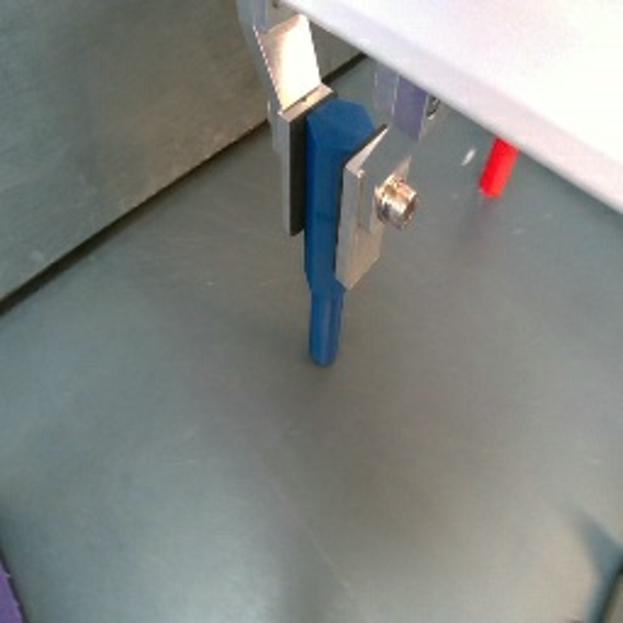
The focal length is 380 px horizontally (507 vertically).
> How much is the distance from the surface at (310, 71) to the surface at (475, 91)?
roughly 8.5 centimetres
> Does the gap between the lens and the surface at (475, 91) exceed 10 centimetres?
nope
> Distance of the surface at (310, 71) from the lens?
roughly 13.7 centimetres
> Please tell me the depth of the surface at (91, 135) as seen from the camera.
roughly 22.0 centimetres
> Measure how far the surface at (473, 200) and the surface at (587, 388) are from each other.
roughly 11.0 centimetres
